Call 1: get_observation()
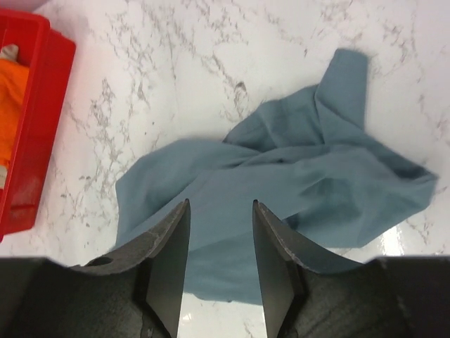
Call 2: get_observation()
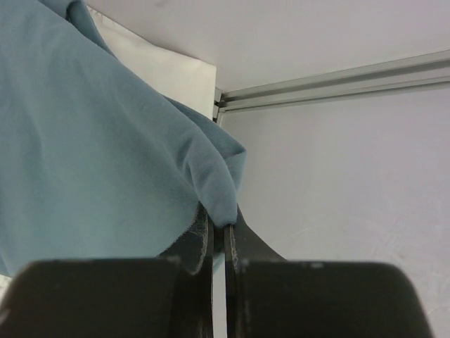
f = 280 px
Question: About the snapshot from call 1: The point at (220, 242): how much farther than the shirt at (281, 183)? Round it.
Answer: 6 cm

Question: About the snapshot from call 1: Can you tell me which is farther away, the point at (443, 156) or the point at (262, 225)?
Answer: the point at (443, 156)

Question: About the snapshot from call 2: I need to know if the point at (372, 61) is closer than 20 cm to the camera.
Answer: no

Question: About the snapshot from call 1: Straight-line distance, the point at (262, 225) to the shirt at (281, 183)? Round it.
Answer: 19 cm

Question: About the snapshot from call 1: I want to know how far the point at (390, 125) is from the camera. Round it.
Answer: 31 cm

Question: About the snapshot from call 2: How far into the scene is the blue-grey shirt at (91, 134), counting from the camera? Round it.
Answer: 17 cm

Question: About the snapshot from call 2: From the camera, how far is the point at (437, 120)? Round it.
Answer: 29 cm

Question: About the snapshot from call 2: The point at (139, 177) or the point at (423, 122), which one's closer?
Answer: the point at (139, 177)

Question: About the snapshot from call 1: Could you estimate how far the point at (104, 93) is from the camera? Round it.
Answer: 51 cm

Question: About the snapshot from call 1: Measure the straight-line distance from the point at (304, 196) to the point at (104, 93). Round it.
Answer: 41 cm

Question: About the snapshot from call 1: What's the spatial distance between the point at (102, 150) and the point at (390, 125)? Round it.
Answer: 46 cm

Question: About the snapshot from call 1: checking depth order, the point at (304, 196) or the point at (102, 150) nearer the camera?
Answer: the point at (304, 196)

